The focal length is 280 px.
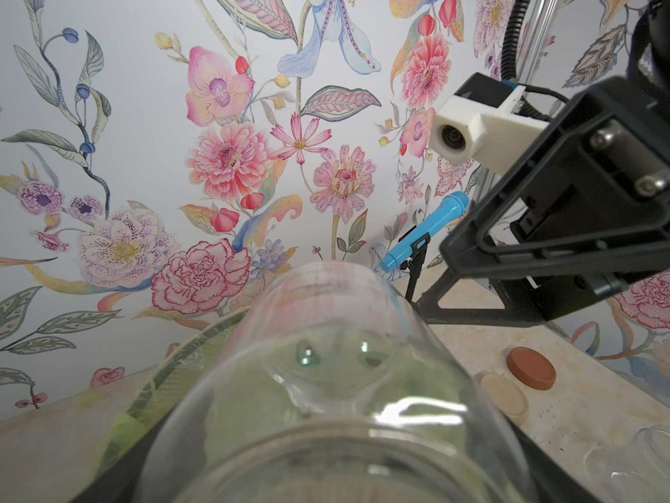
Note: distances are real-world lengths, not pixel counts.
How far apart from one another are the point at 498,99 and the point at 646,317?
29.23 inches

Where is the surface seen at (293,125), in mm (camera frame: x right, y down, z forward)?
(-66, -190, 449)

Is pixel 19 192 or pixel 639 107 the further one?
pixel 19 192

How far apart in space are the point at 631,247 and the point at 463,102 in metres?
0.12

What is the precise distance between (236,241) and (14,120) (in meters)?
0.28

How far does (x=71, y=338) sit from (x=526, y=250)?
556 millimetres

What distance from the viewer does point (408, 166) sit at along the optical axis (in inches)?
24.90

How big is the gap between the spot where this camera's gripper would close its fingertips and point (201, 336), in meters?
0.17

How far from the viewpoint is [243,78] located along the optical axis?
1.256 ft

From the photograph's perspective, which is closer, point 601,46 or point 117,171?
point 117,171

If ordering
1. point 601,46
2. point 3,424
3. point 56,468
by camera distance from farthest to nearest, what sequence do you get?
point 601,46 > point 3,424 > point 56,468

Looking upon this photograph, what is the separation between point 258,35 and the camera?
0.37m

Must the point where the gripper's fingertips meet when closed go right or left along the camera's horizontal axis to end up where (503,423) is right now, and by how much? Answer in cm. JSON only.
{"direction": "right", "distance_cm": 4.6}

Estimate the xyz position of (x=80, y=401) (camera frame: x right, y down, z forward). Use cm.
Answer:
(-39.1, 21.6, 43.9)

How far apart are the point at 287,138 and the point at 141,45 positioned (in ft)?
0.67

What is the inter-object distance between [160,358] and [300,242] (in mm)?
312

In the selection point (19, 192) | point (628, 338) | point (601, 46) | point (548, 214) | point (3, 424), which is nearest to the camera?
point (548, 214)

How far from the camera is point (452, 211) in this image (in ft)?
1.85

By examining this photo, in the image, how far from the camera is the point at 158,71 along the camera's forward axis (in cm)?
33.2

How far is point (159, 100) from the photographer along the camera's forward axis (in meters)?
0.34

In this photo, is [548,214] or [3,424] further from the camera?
[3,424]

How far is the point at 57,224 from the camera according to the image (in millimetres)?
344

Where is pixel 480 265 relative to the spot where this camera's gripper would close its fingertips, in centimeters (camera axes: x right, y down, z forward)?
(5.1, -4.4, 0.2)

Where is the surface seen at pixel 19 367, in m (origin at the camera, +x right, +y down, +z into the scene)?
(-0.432, 0.149, 0.391)

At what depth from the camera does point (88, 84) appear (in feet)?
1.00

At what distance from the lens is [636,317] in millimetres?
608

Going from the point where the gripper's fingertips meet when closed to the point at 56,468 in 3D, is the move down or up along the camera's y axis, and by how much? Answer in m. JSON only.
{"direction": "down", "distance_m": 0.214}
